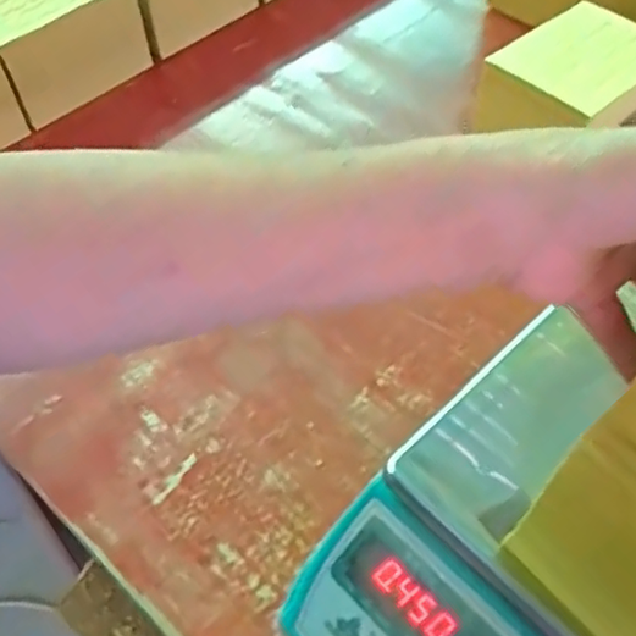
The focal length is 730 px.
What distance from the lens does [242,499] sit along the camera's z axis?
1.684 ft

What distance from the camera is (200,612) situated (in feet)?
1.546

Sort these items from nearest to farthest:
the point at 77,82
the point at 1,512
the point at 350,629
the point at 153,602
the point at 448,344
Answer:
1. the point at 350,629
2. the point at 153,602
3. the point at 448,344
4. the point at 77,82
5. the point at 1,512

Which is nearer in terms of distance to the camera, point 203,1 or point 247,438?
point 247,438

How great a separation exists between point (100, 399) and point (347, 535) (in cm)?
23.0

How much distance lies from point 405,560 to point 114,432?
0.245m

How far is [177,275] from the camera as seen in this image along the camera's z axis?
9.85 inches

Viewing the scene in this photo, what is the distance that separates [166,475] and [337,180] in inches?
13.32

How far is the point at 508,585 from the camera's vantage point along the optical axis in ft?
1.324

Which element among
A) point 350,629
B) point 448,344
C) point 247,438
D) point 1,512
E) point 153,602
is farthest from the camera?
point 1,512

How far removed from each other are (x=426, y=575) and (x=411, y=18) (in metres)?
0.708

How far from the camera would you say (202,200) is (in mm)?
244

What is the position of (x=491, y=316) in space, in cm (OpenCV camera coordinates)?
(14.4, -0.2, 61.5)

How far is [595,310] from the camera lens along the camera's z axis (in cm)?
31.4

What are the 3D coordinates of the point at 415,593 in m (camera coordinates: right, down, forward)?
(0.053, 0.151, 0.417)

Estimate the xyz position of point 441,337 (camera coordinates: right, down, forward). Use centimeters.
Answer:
(10.0, 1.5, 60.0)

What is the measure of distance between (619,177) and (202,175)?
0.137 metres

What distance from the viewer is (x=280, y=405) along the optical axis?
556 millimetres

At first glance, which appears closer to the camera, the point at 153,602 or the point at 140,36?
the point at 153,602

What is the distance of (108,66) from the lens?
30.18 inches

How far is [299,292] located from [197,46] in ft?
2.163

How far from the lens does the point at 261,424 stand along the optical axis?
0.548 metres
